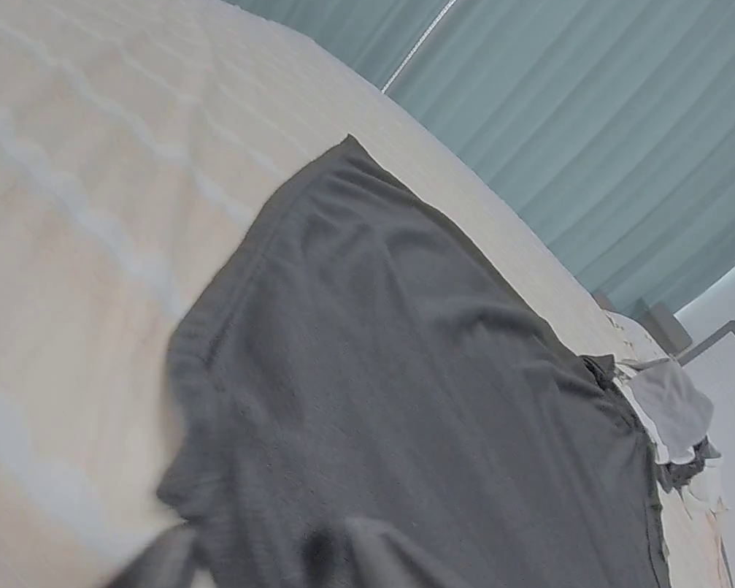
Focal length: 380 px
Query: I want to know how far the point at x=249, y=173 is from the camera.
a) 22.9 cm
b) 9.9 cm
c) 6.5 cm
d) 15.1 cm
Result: a
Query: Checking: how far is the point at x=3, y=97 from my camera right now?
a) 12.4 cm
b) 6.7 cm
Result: a
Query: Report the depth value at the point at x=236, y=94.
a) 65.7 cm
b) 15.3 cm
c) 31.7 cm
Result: c
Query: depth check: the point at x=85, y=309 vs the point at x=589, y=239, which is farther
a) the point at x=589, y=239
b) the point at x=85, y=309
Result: a
